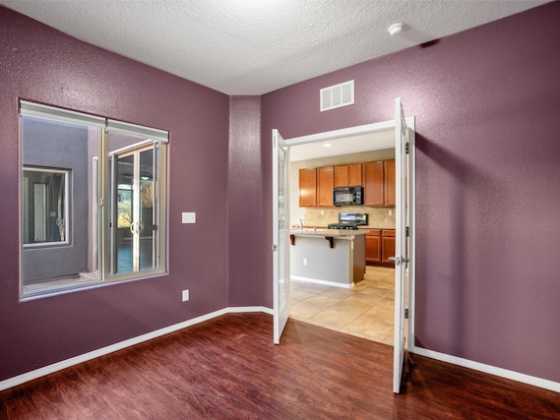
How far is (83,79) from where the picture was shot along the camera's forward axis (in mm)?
2498

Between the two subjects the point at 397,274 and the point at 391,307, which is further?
the point at 391,307

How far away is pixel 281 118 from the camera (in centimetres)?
344

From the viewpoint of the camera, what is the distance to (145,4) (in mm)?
2071

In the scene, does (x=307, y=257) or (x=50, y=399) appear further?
(x=307, y=257)

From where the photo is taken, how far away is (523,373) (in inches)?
80.5

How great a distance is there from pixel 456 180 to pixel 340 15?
5.29 ft

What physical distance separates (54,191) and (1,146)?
338 cm

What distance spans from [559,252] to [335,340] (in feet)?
6.32

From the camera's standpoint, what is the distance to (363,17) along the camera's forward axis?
216 cm

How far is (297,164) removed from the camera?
27.1ft

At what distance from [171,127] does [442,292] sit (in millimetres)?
3099

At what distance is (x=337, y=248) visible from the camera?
4.80 meters

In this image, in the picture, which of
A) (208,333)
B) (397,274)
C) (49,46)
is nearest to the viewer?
(397,274)

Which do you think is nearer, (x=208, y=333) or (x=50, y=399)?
(x=50, y=399)

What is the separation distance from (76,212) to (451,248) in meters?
5.80

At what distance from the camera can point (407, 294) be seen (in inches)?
101

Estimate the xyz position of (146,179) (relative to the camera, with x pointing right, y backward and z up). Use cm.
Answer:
(-153, -333, 35)

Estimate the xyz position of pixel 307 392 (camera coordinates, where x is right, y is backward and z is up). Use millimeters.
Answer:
(196, -1979, -1278)

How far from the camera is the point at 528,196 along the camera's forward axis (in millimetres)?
2046

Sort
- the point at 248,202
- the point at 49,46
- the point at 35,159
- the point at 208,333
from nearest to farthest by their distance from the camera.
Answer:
the point at 49,46 → the point at 208,333 → the point at 248,202 → the point at 35,159

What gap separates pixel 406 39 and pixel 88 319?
366cm

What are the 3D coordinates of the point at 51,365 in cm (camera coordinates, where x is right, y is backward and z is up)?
(-179, -232, -123)
